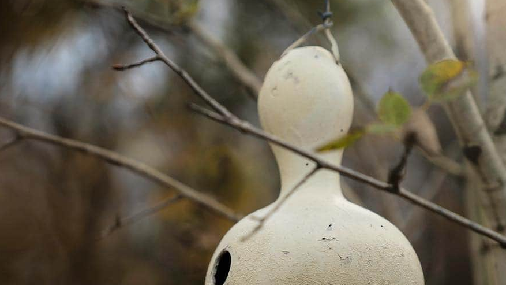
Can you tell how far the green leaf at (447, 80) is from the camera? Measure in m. Roughly 0.715 m.
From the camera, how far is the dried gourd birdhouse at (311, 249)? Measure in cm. That's 79.0 cm.
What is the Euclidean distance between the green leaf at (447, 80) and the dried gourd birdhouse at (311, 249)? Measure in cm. Somewhere around 19.2 cm.
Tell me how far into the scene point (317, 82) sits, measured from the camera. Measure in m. Roughly 0.870 m.
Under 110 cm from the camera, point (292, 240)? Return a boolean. true
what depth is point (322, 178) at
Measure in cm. 88.0 cm or so.
